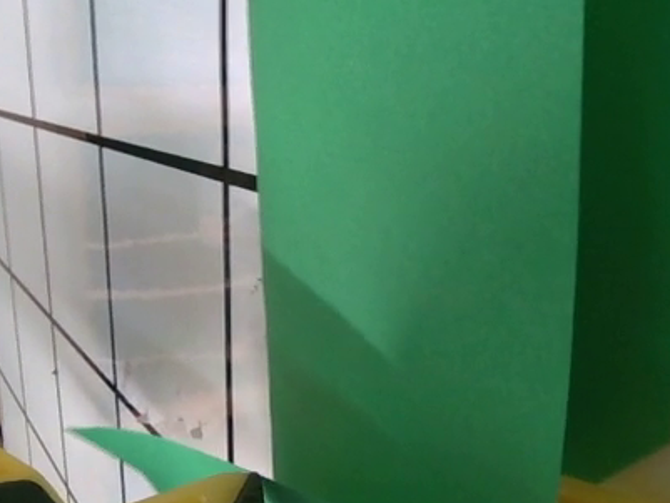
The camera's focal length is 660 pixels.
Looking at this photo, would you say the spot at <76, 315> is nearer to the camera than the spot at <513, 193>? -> no
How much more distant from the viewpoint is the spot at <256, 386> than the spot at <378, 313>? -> It's 8.4 cm deeper.
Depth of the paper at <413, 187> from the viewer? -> I'd say 7.7 cm.
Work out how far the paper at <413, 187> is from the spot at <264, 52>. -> Roughly 3.3 cm.
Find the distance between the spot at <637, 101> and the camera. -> Around 7.6 cm.
